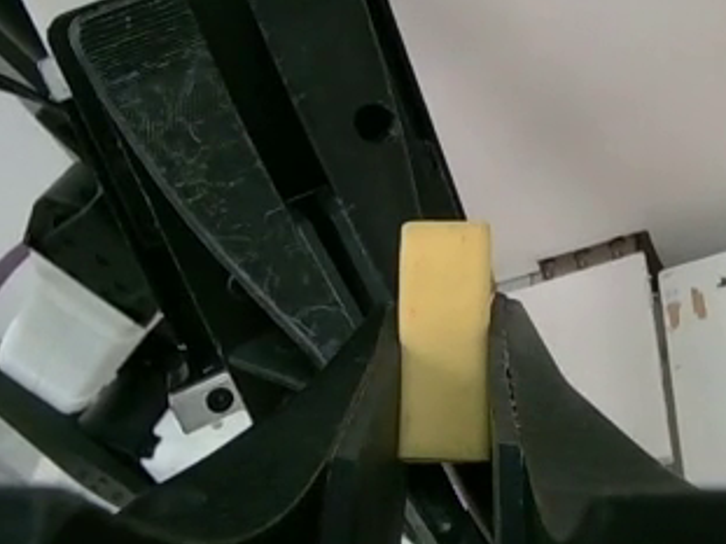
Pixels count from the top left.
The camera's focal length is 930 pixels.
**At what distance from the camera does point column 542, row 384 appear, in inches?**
The camera is 4.1 in from point column 542, row 384.

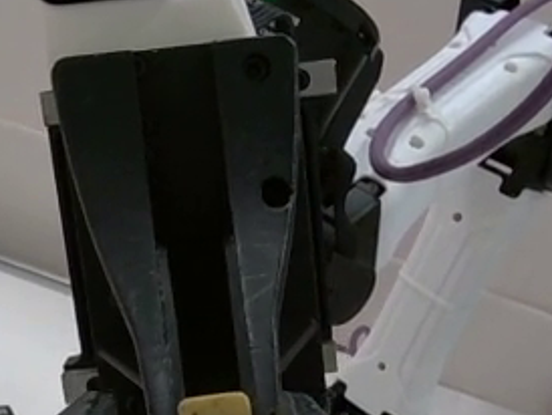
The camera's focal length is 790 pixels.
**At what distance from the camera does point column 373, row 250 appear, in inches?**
The camera is 14.4 in from point column 373, row 250.

